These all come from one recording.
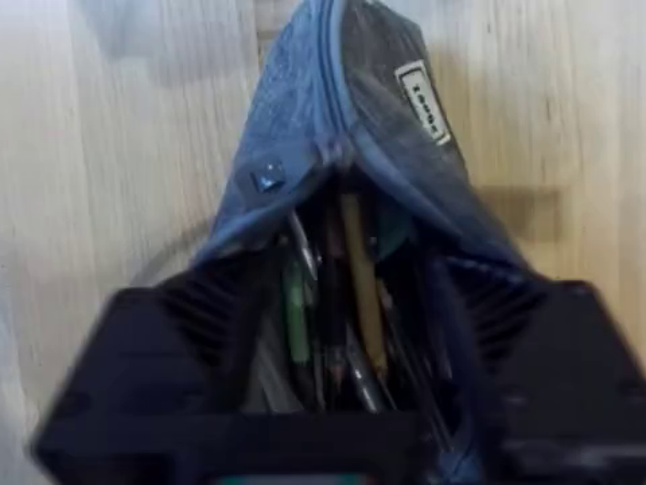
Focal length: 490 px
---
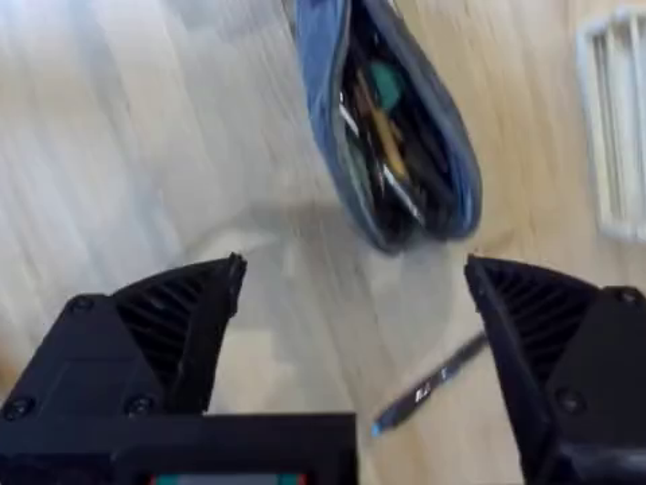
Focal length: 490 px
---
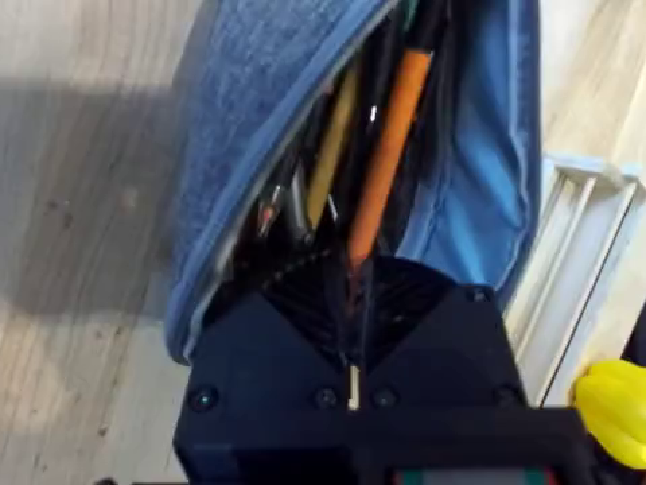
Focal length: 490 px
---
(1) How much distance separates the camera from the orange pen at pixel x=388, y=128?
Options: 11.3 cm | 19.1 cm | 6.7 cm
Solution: 19.1 cm
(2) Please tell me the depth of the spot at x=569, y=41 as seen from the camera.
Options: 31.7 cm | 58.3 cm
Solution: 31.7 cm
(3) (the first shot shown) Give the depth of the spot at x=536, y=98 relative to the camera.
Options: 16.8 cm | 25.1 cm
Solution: 25.1 cm
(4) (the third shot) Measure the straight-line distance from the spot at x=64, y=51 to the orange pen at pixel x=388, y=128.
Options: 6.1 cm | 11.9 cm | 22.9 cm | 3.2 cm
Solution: 11.9 cm
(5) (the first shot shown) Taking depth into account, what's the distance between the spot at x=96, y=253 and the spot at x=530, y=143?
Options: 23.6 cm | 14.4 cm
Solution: 23.6 cm
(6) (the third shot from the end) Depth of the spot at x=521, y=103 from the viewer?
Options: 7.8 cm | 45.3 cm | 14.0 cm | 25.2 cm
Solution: 25.2 cm
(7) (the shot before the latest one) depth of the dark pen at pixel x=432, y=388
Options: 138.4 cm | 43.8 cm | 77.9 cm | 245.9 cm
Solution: 43.8 cm
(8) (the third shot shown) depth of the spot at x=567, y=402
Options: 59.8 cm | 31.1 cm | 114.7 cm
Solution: 31.1 cm
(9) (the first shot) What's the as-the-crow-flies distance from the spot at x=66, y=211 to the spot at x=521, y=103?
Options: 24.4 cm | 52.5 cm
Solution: 24.4 cm
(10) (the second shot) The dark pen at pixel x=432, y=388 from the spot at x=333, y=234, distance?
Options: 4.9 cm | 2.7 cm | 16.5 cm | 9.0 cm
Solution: 16.5 cm
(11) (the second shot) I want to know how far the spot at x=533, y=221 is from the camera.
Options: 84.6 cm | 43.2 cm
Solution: 43.2 cm
